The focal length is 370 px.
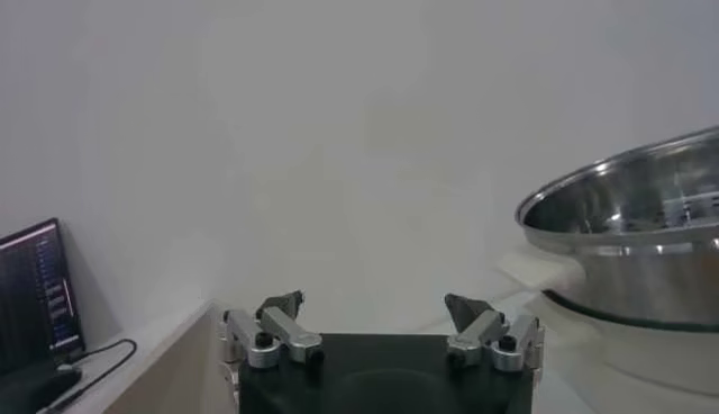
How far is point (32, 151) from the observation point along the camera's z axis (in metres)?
0.69

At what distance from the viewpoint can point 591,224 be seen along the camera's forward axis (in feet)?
1.55

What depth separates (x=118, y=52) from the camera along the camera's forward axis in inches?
25.89

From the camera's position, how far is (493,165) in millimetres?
670

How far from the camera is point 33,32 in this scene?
2.144ft

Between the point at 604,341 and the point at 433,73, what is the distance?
1.620 feet

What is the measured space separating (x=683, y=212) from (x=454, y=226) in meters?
0.33

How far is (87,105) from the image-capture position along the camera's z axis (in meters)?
0.67

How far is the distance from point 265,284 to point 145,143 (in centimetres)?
34.4

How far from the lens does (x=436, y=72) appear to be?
2.132 feet

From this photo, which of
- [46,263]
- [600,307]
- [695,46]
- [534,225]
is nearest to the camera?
[600,307]

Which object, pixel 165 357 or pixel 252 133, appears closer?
pixel 165 357

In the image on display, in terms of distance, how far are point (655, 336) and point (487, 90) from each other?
485mm

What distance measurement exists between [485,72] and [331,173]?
1.065 ft

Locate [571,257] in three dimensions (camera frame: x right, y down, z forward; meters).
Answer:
(0.181, 0.037, 0.315)

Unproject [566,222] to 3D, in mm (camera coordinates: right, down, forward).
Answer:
(265, 12, 471)

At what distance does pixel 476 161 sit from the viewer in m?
0.67

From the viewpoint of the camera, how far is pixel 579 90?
644 mm

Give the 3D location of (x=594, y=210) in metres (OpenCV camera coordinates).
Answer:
(0.305, -0.003, 0.476)

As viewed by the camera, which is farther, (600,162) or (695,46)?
(695,46)

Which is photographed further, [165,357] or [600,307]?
[165,357]

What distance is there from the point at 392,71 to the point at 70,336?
0.75 m

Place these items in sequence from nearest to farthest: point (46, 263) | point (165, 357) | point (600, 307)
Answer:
1. point (600, 307)
2. point (165, 357)
3. point (46, 263)
